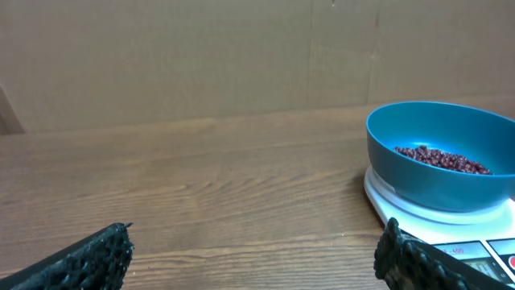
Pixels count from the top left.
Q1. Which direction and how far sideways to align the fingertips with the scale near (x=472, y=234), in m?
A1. right by 0.218 m

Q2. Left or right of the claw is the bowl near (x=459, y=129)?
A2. right

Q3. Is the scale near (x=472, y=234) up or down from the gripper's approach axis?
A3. down

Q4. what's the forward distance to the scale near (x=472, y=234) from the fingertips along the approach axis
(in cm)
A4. approx. 12.6 cm

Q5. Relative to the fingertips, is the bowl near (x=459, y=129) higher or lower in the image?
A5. higher

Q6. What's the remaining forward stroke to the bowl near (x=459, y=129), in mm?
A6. approx. 247 mm

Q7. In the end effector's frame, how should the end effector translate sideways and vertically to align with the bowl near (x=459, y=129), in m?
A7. right by 0.265 m, then down by 0.058 m

